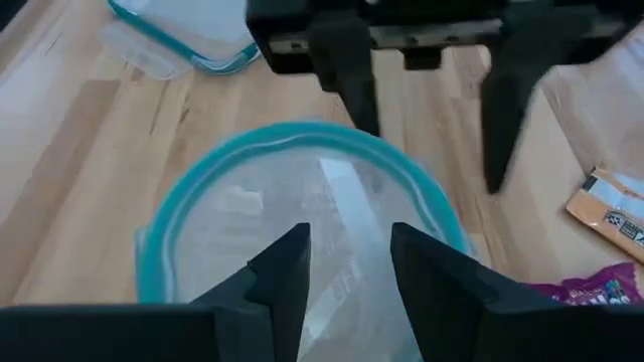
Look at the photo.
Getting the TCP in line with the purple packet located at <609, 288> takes 15.2 cm to the right and 6.3 cm down.
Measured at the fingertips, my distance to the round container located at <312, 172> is 6.1 cm.
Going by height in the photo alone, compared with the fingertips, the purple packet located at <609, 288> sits lower.
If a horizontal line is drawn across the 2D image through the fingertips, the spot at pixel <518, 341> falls below it.
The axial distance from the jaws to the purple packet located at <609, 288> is 5.6 cm.
